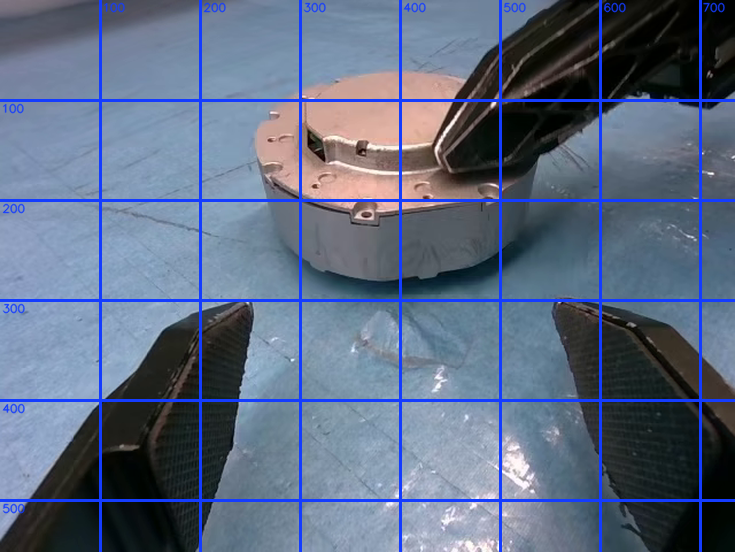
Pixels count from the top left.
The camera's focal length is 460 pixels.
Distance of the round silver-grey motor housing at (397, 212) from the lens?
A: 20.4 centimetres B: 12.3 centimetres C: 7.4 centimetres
B
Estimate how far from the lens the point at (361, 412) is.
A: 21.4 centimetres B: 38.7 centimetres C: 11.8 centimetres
C
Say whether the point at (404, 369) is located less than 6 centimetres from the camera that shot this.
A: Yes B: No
B
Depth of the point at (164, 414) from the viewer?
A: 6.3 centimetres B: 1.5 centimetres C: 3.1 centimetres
A
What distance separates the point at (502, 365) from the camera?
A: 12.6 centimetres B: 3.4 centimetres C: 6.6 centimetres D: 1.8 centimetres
A
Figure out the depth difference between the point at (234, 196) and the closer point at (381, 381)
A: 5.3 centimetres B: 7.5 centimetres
B
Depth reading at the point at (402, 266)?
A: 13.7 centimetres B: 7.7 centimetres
A
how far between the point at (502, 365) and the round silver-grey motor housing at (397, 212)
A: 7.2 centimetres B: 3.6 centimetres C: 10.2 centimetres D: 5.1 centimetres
D
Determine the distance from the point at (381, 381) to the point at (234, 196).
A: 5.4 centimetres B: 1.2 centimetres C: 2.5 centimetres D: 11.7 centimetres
D
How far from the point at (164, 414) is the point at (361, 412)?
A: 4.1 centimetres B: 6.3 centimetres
B
